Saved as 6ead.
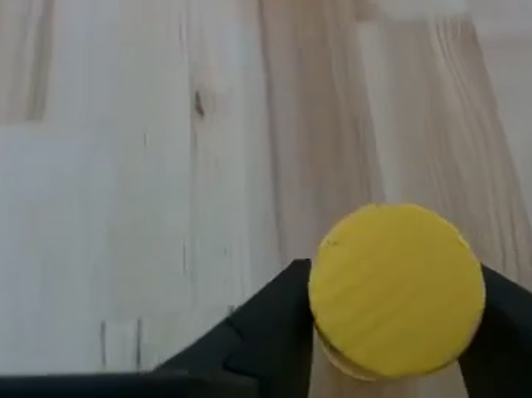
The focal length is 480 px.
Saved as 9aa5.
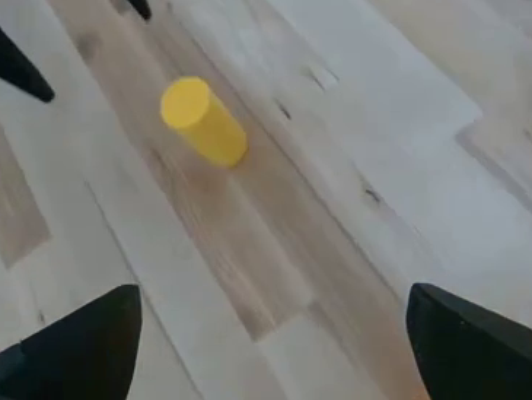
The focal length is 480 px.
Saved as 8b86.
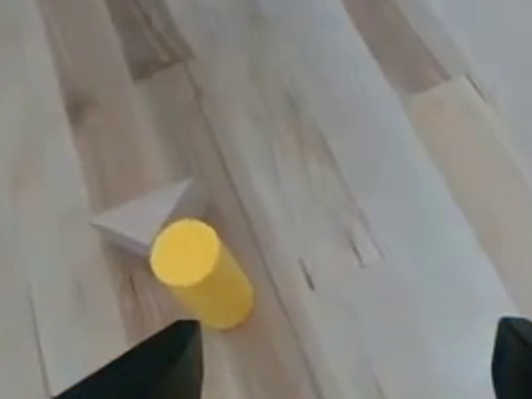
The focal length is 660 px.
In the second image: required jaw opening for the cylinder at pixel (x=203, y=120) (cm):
2.9
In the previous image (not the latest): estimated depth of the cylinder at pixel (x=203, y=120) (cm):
24.9
